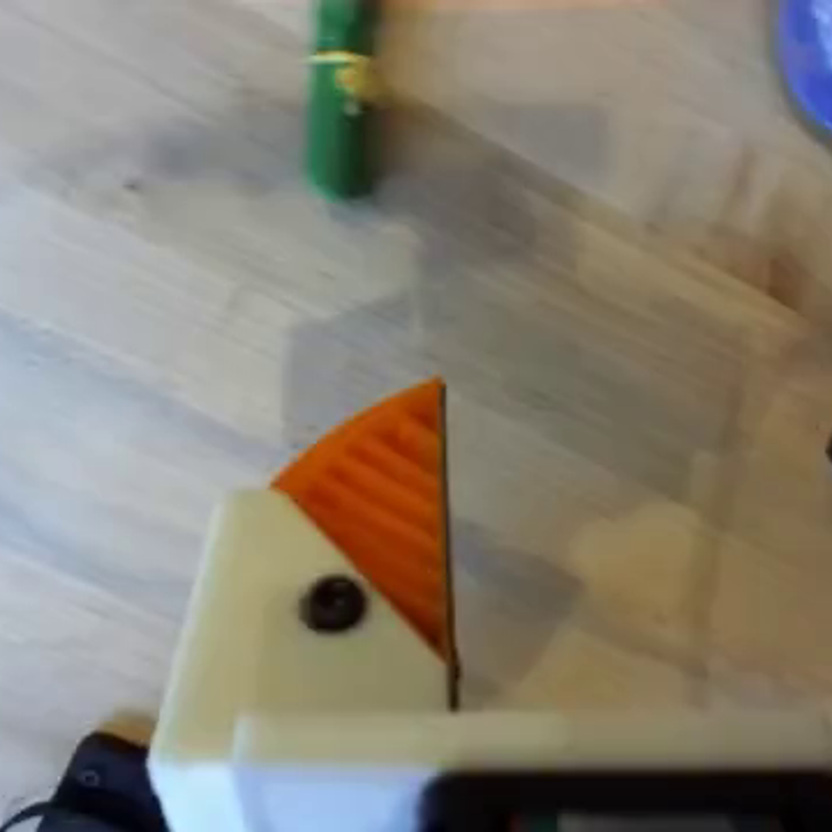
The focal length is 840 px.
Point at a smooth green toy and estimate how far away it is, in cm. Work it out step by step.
Pixel: (345, 84)
Opposite edges: (311, 98), (375, 101)
Apparent size = √((375 - 311)² + (101 - 98)²) = 64 px
True size ≈ 2.3 cm
Distance = focal length · true size / apparent size = 840 · 2.3 / 64 = 30.2 cm
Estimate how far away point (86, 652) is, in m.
0.338
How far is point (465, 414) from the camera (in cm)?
34.1
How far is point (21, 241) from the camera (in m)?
0.317
